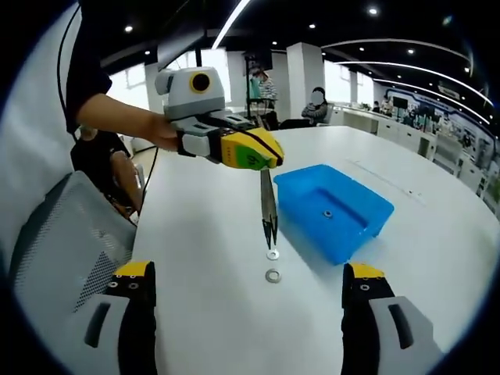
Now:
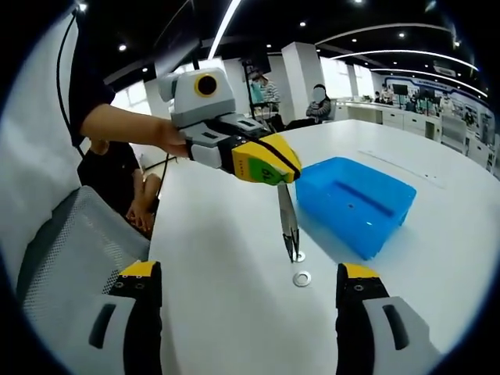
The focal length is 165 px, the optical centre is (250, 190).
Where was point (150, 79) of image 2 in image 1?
[151, 62]
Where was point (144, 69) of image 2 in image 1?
[147, 52]
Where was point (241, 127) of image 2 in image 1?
moved
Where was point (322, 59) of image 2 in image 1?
[326, 63]
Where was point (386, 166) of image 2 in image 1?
[371, 177]
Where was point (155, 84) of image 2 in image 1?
[155, 70]
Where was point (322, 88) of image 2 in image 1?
[321, 92]
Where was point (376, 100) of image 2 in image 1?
[375, 109]
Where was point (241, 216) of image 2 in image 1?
[224, 211]
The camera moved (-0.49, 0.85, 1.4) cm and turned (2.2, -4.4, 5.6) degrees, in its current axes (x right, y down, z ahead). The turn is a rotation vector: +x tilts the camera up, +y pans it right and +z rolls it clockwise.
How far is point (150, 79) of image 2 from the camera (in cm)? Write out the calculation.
Match in image 1: (151, 62)
Lens distortion: too large to triangulate
Depth ≈ 298.9 cm
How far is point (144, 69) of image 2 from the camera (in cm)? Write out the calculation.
Match in image 1: (147, 52)
Lens distortion: too large to triangulate
Depth ≈ 263.3 cm
